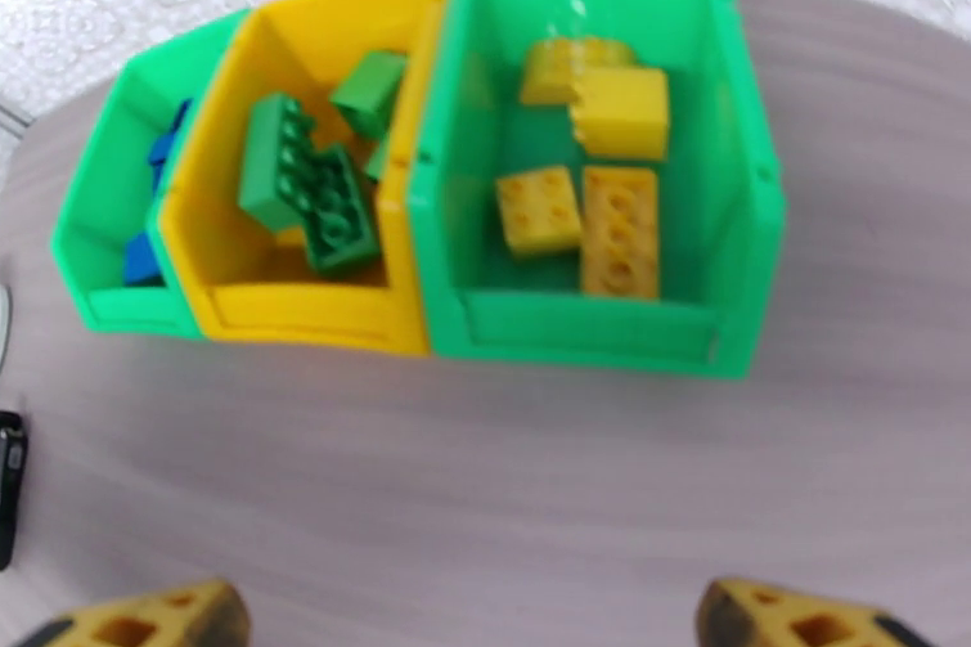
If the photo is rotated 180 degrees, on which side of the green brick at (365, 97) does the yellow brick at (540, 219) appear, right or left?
Left.

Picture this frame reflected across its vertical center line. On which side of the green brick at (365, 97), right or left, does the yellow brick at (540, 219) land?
Left.

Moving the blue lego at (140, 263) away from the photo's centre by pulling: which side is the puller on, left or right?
Left.

